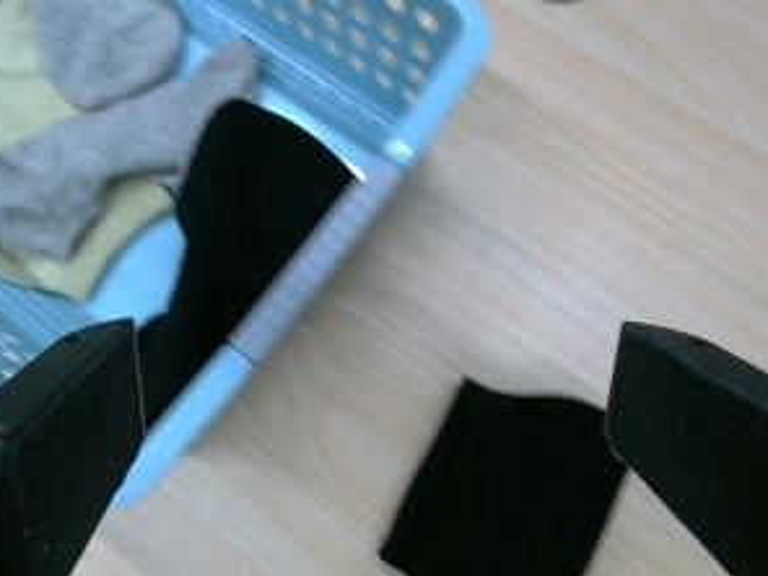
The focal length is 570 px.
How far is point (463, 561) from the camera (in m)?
0.236
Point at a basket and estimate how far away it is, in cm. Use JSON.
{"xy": [320, 260], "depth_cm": 17.8}
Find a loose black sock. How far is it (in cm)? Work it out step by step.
Location: (507, 507)
Endpoints: (417, 468), (591, 549)
Span in the image = √((591 - 417)² + (549 - 468)²) = 192 px
Physical span ≈ 7.9 cm
Depth = focal length × physical span / span in the image = 570 × 7.9 / 192 = 23.5 cm
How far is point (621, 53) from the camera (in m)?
0.278
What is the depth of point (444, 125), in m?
0.275
